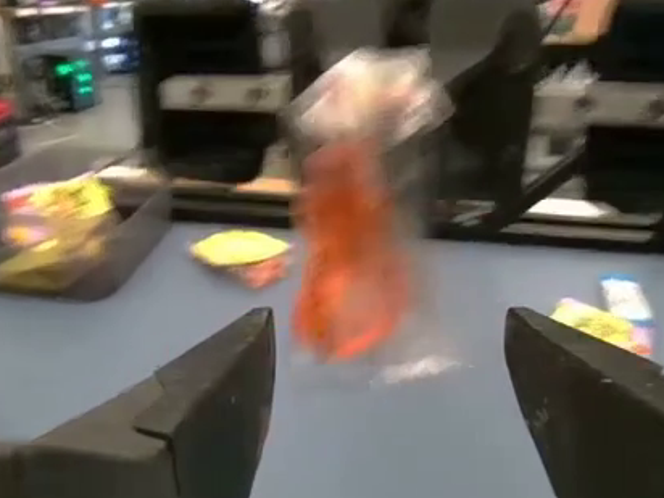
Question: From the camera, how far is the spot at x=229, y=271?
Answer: 50.8 cm

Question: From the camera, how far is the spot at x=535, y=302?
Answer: 49.5 cm

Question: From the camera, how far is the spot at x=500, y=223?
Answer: 61.2 cm

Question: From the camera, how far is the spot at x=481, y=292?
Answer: 50.4 cm

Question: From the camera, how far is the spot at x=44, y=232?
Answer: 42.1 cm

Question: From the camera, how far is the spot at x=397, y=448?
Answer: 32.4 cm

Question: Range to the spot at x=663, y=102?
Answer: 14.6 cm

